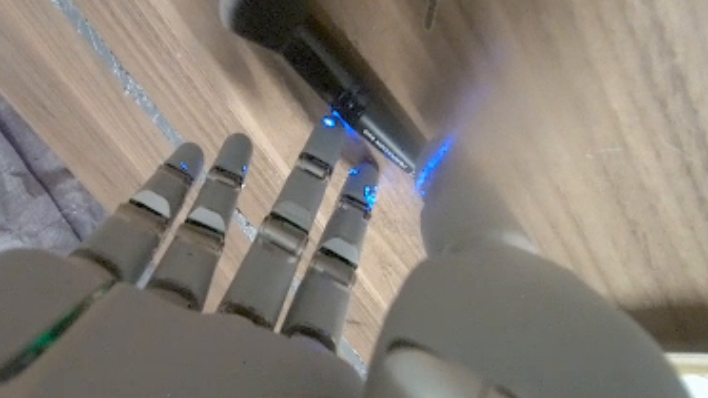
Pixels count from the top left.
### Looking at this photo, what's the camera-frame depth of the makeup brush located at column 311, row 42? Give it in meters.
approx. 0.151 m

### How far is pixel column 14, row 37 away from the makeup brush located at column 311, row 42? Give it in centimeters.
approx. 28.0 cm

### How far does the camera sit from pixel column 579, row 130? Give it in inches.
approx. 5.6 in

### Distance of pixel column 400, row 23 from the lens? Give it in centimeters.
approx. 14.4 cm

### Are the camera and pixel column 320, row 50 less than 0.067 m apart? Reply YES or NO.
NO

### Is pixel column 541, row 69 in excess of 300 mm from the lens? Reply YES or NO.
NO

